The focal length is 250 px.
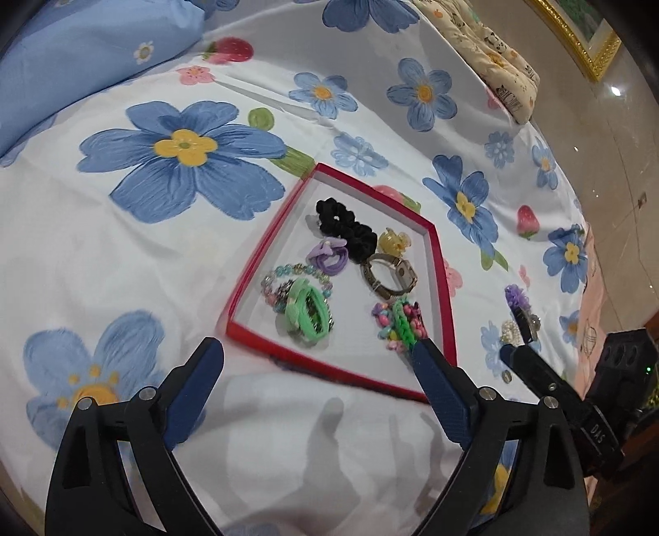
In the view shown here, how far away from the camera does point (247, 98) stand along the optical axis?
37.4cm

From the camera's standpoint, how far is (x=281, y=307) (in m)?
0.212

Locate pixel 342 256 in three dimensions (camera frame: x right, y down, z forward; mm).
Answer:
(28, -16, 277)

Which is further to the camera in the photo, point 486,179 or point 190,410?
point 486,179

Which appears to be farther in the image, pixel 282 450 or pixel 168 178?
pixel 168 178

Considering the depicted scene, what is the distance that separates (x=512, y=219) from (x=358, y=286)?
643 millimetres

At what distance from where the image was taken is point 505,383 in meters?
0.282

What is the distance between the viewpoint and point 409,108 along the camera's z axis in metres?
0.448

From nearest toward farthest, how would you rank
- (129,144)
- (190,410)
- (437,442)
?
(190,410), (437,442), (129,144)

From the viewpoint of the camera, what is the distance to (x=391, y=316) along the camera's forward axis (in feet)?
0.820

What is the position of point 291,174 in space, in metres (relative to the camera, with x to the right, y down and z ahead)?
(-0.035, -0.131, 0.327)

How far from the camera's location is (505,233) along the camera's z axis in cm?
59.0

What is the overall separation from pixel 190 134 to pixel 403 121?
0.438 meters

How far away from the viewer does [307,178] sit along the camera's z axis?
0.313 meters

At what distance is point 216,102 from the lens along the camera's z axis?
1.096 ft

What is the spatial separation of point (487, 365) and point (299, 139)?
1.501 ft

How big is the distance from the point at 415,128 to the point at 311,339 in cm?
52.3

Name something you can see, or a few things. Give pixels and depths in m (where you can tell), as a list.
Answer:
- black fabric scrunchie (344,225): 0.294 m
- beaded bracelet (307,311)
- shallow red-rimmed cardboard tray (264,243): 0.216 m
- gold-toned wristwatch (389,274): 0.297 m
- purple ruffled hair clip (517,299): 0.424 m
